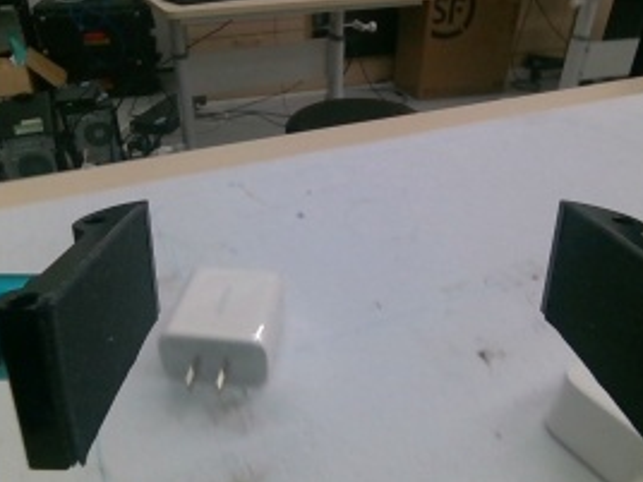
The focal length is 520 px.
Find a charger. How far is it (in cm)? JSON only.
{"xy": [217, 339], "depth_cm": 21.3}
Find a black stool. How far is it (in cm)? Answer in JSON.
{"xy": [344, 111], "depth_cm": 120.7}
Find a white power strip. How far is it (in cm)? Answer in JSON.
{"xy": [589, 425], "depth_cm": 18.9}
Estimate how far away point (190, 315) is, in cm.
22.4
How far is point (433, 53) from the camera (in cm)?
254.6
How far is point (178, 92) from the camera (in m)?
1.758
